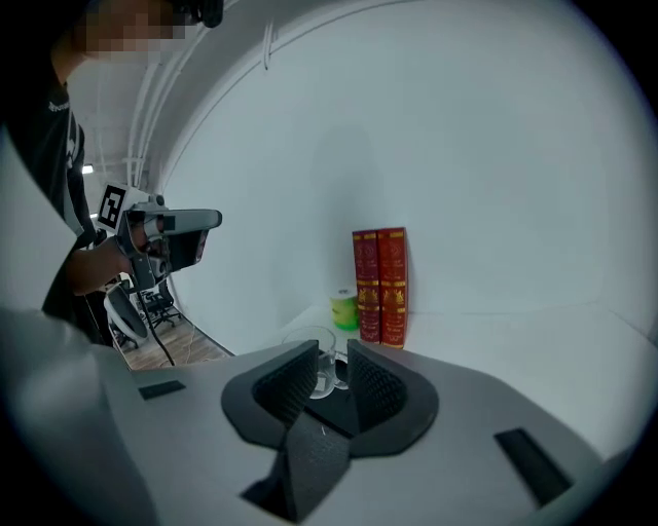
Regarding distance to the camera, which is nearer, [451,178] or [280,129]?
[451,178]

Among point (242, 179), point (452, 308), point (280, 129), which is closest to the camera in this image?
point (452, 308)

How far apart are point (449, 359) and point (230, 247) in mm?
1018

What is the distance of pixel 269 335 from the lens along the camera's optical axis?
31.89 inches

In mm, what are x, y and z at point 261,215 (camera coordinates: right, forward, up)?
(-298, 627, 210)

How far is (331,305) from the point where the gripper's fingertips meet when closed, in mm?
333

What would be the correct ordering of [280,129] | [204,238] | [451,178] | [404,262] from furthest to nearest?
[280,129], [451,178], [404,262], [204,238]

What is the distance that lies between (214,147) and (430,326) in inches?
55.15

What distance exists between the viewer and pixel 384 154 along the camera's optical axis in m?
0.375

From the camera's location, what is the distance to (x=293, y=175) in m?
0.518

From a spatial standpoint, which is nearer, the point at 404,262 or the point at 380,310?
the point at 404,262

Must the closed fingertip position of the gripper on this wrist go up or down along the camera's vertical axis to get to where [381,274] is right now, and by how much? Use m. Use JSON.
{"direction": "up", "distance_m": 0.030}

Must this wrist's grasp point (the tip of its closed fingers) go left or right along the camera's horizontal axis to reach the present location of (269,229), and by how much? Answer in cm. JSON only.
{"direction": "left", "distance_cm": 24.8}

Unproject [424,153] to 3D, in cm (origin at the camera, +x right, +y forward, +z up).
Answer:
(25.2, 32.6, 29.4)

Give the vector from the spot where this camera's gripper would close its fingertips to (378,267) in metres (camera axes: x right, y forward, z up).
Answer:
(0.104, 0.194, 0.044)

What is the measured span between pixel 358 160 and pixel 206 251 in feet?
3.785

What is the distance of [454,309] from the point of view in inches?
14.91

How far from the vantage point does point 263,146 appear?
1.797 feet

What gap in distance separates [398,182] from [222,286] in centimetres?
115.1

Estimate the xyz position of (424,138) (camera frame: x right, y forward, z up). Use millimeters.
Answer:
(255, 314, 340)

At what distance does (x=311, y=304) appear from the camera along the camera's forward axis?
2.006 ft

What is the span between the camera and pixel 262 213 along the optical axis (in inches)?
24.54

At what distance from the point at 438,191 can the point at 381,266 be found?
269mm

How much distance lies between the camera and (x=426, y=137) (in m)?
0.310

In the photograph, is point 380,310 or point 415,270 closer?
point 380,310

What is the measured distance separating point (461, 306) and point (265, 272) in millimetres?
763

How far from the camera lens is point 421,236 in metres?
0.387
